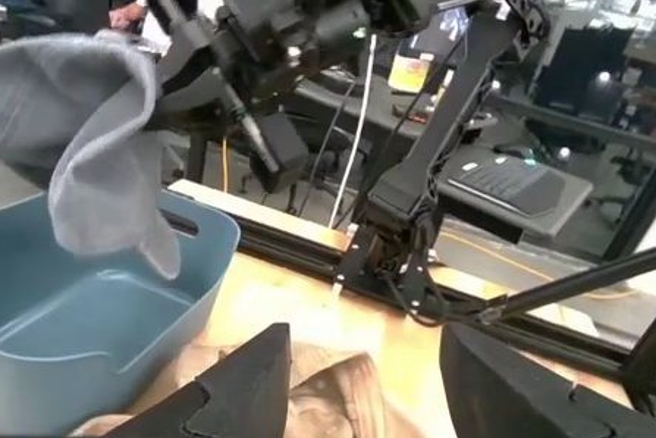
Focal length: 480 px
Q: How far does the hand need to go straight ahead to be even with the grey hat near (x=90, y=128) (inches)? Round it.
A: 8 in or so.
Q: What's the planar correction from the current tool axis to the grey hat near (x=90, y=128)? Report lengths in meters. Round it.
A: Go 0.15 m to the left and 0.03 m up.
